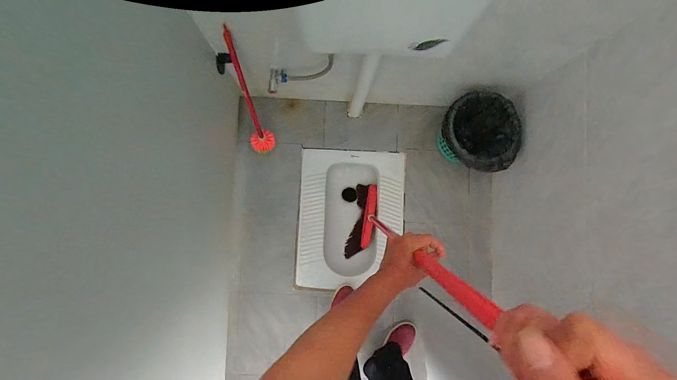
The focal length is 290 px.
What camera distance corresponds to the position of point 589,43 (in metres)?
0.767

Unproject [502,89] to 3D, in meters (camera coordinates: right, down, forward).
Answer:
(0.575, -0.353, 1.018)

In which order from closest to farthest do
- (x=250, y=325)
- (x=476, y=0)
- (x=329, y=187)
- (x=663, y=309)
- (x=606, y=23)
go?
(x=663, y=309) < (x=606, y=23) < (x=476, y=0) < (x=250, y=325) < (x=329, y=187)

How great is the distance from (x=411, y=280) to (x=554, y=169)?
2.378ft

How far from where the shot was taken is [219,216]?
1111mm

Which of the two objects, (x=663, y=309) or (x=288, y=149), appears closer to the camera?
(x=663, y=309)

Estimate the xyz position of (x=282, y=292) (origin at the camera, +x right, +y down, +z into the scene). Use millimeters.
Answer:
(-227, 419, 1181)

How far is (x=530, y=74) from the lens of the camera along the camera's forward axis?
929mm

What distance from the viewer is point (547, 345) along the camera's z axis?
0.150 m

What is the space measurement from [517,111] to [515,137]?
0.090 metres

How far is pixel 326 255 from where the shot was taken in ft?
4.486

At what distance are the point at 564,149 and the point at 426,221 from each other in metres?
0.542

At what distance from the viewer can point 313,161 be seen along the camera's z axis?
1.259m

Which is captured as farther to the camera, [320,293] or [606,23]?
[320,293]

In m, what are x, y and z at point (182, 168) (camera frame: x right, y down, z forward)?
(-0.515, -0.072, 0.959)

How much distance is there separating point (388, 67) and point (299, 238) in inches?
30.88

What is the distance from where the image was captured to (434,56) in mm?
1085

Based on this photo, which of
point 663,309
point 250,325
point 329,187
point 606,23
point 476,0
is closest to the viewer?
point 663,309

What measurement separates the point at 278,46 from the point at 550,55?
84.1cm

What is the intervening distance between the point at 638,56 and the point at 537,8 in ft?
0.970

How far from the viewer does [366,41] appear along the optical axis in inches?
42.66

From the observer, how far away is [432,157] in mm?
1249

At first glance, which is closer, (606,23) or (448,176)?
(606,23)
